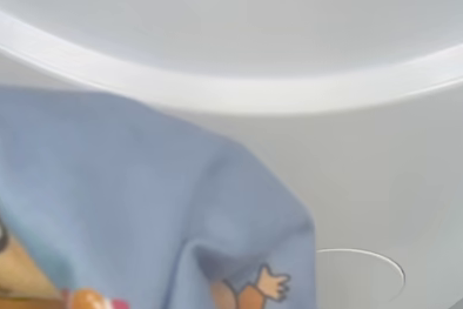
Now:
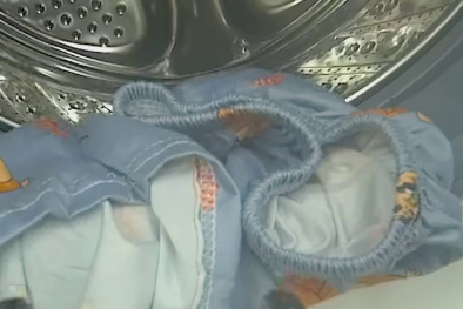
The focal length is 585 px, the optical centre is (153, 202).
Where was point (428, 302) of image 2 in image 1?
[371, 39]
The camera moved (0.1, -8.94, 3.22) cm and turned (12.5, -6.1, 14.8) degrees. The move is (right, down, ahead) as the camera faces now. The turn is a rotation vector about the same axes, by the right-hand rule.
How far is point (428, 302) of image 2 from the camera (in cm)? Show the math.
Same point in image 1: (371, 39)
Lens distortion: small
Corrected for the turn = (371, 39) rotated by (-12.5, 6.1, -14.8) degrees = (399, 108)
Disparity in y = 108 - 302 = -194 px
Pixels from centre = 108 - 202 = -94 px
Depth = (focal length × move down - pixels from centre × move ahead) / disparity = (585 × (-8.94) - (-94) × 3.22) / (-194) = (-5229.9 - (-302.68)) / (-194) = -4927.22 / (-194) = 25.4 cm
